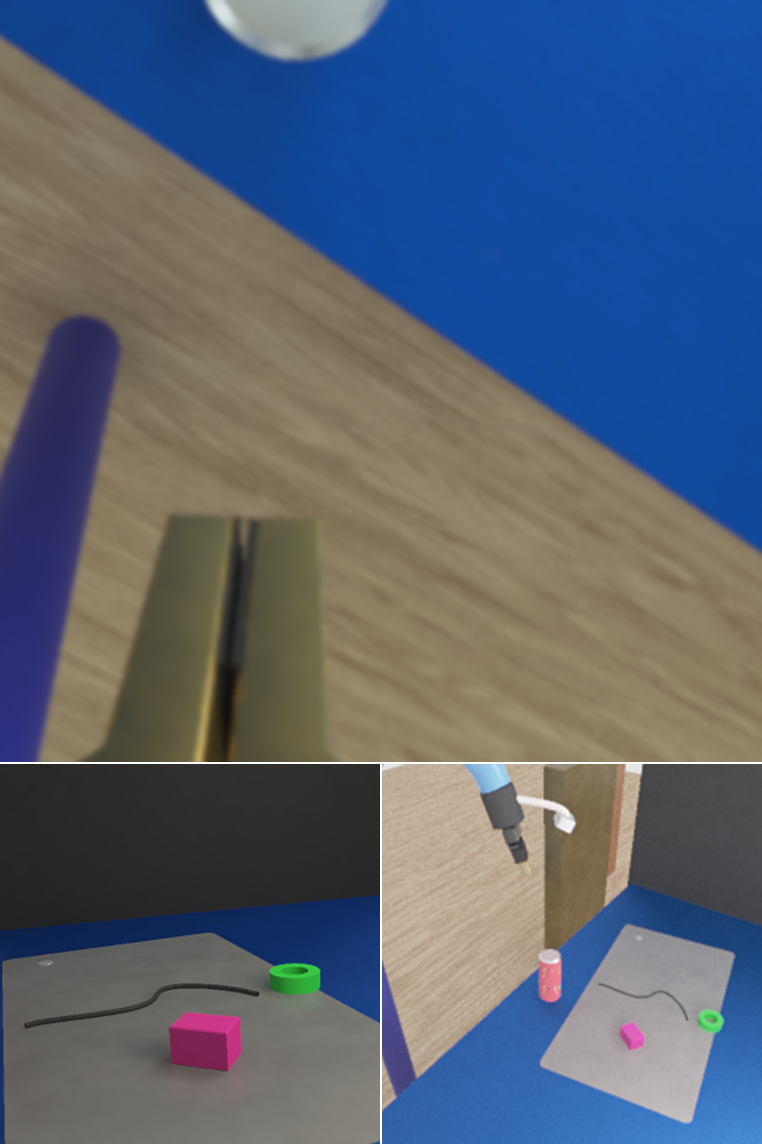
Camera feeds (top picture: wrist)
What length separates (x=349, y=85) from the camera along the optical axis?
1.451 feet

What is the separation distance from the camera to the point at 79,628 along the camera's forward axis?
1.584 metres

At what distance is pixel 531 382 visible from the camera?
0.507 metres

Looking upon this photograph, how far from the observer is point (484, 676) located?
171.4 centimetres

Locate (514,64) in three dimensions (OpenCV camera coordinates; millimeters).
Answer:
(52, -124, 447)

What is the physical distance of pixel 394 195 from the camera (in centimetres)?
46.3

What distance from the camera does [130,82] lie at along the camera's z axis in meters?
0.431

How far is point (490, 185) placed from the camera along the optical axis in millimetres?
466

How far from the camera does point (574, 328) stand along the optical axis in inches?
19.62

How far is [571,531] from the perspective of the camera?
63.93 inches
